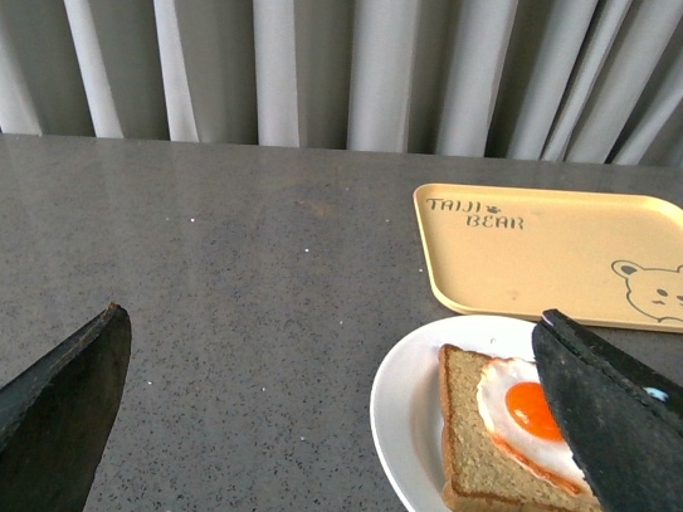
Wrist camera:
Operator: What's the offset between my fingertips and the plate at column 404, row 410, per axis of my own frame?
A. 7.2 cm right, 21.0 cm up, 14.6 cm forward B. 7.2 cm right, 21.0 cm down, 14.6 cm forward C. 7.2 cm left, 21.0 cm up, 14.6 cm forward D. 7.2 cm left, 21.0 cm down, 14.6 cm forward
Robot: B.
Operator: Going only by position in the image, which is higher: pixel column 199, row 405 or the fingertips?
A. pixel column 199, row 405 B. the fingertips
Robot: B.
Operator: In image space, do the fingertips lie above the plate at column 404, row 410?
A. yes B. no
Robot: A.
